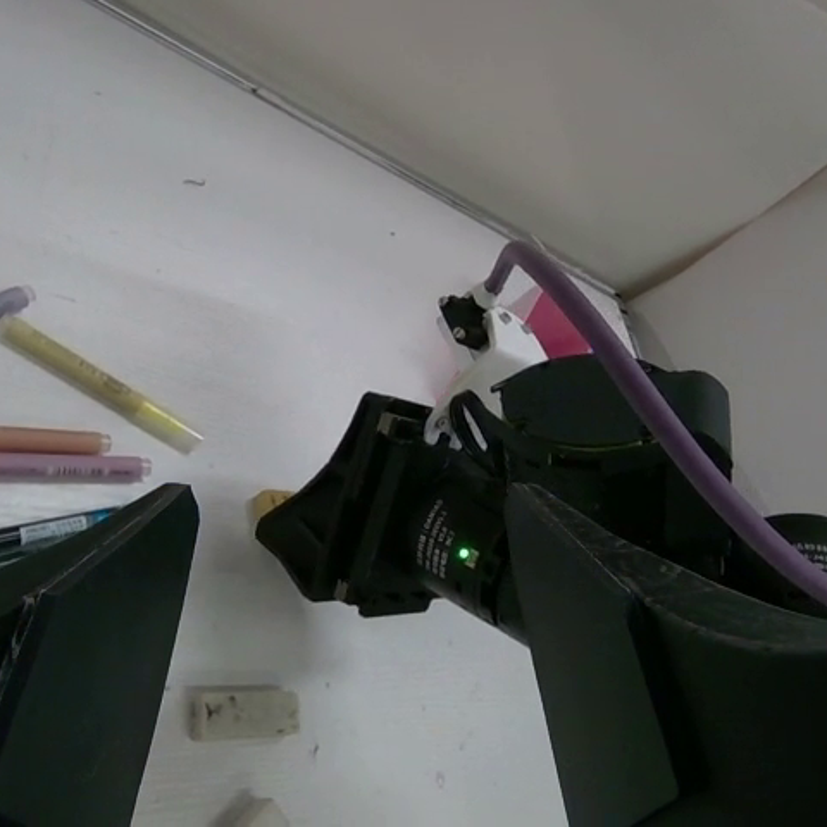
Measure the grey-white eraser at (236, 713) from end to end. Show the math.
Real span ~ 5.6 cm
Endpoints: (189, 716), (298, 711)
Apparent span = sqrt((298 - 189)**2 + (716 - 711)**2) = 109 px
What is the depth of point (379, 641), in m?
0.41
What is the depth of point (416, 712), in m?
0.40
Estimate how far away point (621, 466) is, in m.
0.20
